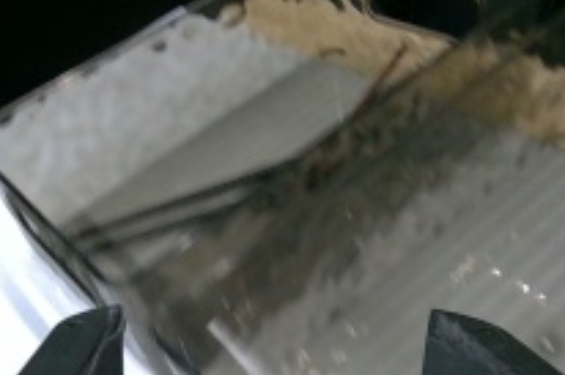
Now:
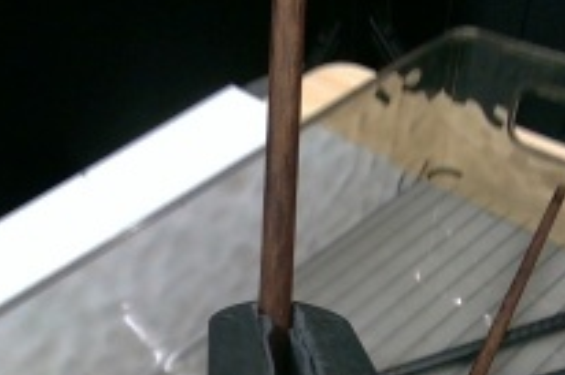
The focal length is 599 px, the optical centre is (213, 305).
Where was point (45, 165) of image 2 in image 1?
hidden
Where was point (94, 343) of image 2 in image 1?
[66, 157]
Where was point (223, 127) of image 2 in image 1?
hidden
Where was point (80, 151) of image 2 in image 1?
hidden
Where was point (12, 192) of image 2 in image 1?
hidden
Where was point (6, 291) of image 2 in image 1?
hidden
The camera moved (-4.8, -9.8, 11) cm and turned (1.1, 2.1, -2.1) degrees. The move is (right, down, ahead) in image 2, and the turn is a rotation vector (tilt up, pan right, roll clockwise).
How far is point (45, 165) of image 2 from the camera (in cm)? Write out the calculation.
Same point in image 1: hidden, so can't triangulate
Depth by eye ≈ 65.2 cm
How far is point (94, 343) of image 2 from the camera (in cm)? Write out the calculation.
Same point in image 1: (66, 157)
Lens distortion: small
Corrected for the turn = (66, 157) rotated by (-1.1, -2.1, 2.1) degrees = (49, 162)
Shift in y = 162 − 343 = -181 px
Pixels from centre = 162 − 305 = -143 px
Depth = (focal length × move down − pixels from centre × move ahead) ÷ shift = (599 × (-9.8) − (-143) × 11) ÷ (-181) = (-5870.2 − (-1573)) ÷ (-181) = -4297.2 ÷ (-181) = 23.7 cm
